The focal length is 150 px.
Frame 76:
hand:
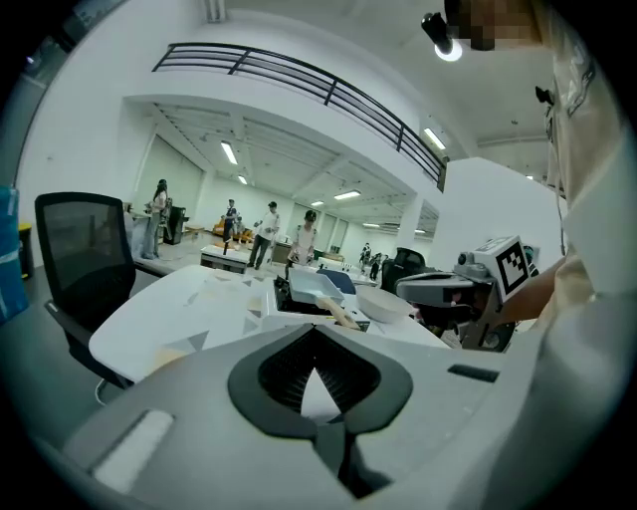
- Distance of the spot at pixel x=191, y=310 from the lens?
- 0.35 metres from the camera.
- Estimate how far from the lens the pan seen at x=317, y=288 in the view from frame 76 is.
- Approximately 0.57 metres.
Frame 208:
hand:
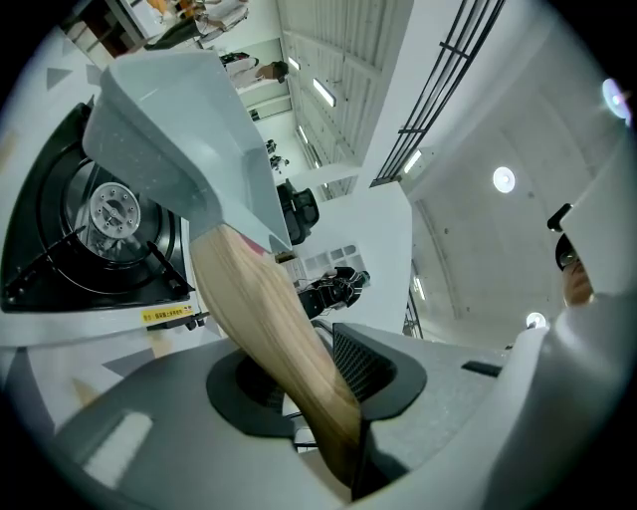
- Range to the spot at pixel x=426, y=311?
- About 5.39 metres from the camera.
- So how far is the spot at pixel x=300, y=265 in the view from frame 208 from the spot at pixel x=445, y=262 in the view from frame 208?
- Around 5.30 metres.
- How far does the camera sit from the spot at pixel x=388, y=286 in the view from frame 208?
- 3.29 metres, roughly.
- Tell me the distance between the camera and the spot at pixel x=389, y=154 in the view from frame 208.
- 2.70 metres or so.
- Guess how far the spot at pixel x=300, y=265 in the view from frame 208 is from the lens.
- 3.13 metres.
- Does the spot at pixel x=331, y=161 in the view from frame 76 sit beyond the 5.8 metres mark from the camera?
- No.
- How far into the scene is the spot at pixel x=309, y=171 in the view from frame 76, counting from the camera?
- Roughly 3.76 metres from the viewpoint.
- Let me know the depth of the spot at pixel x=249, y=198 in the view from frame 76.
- Looks like 5.18 metres.
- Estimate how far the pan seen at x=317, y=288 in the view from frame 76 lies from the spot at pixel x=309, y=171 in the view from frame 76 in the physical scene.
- I get 3.97 metres.
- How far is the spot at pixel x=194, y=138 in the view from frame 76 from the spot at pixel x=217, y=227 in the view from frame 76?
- Close to 3.17 metres.
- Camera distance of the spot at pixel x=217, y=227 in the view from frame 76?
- About 5.04 metres.
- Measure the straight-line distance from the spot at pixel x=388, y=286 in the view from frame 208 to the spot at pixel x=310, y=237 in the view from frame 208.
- Around 2.15 metres.
